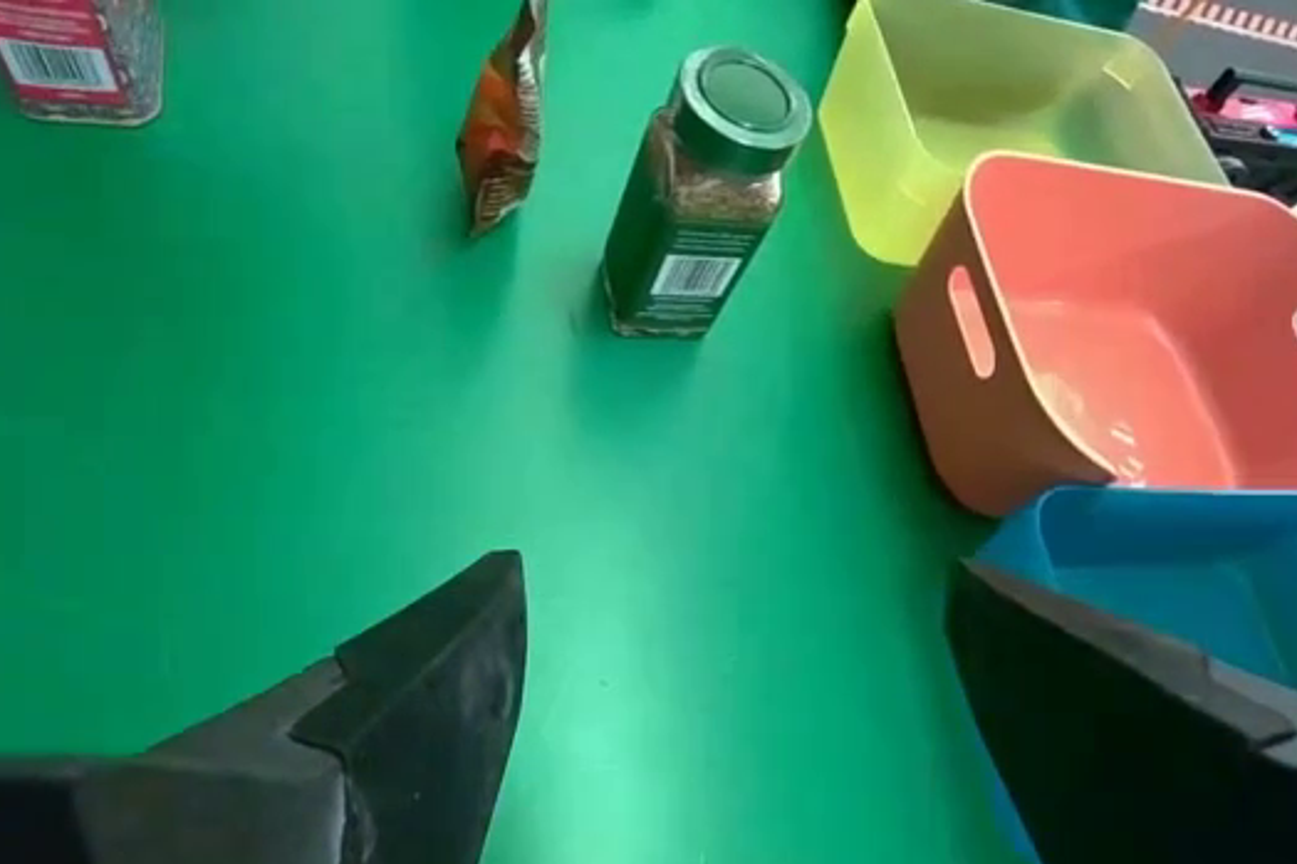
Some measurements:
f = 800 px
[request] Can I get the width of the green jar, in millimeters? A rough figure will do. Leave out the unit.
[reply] 51
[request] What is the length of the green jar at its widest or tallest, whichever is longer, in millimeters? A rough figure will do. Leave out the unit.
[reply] 109
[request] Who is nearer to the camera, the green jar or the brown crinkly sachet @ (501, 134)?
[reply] green jar
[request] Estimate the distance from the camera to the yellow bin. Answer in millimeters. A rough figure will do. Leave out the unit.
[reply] 437
